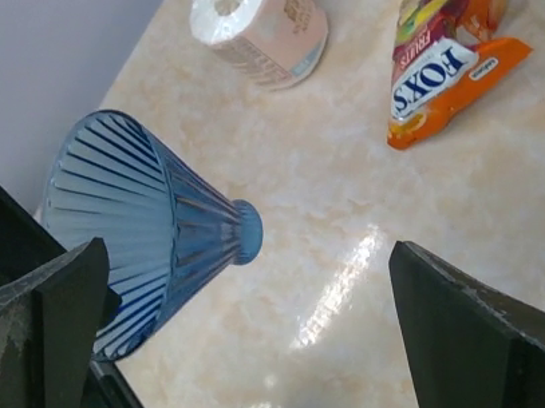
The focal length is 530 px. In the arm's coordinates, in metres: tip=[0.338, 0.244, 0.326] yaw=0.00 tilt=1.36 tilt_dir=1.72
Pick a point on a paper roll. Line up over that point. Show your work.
Paper roll: at (255, 16)
Going straight down, the gripper lands at: (492, 357)
Gap right in the picture ≈ -0.127 m
Gap up in the picture ≈ 0.294 m
Picture right, in the arm's axes = (cos(yaw), sin(yaw)) = (cos(0.00), sin(0.00)) = (1.000, 0.000)
Picture up, in the arm's axes = (-sin(yaw), cos(yaw)) = (0.000, 1.000)
Move = gap right · picture right + gap up · picture up = -0.127 · (1.000, 0.000) + 0.294 · (0.000, 1.000) = (-0.127, 0.294) m
New position = tip + move = (0.338, 0.244) + (-0.127, 0.294) = (0.211, 0.538) m
Length of the move = √((-0.127)² + 0.294²) = 0.320 m
Already lined up (within 0.02 m)? 0.320 ≥ 0.02, so no
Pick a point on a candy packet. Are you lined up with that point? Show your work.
Candy packet: at (447, 59)
Going straight down, the gripper lands at: (492, 357)
Gap right in the picture ≈ 0.023 m (measured parallel to the ground, though from here the point appears left of the landing spot)
Gap up in the picture ≈ 0.205 m
Picture right, in the arm's axes = (cos(yaw), sin(yaw)) = (cos(0.00), sin(0.00)) = (1.000, 0.000)
Picture up, in the arm's axes = (-sin(yaw), cos(yaw)) = (0.000, 1.000)
Move = gap right · picture right + gap up · picture up = 0.023 · (1.000, 0.000) + 0.205 · (0.000, 1.000) = (0.023, 0.205) m
New position = tip + move = (0.338, 0.244) + (0.023, 0.205) = (0.361, 0.449) m
Length of the move = √(0.023² + 0.205²) = 0.206 m
Lined up (within 0.02 m)? 0.206 ≥ 0.02, so no
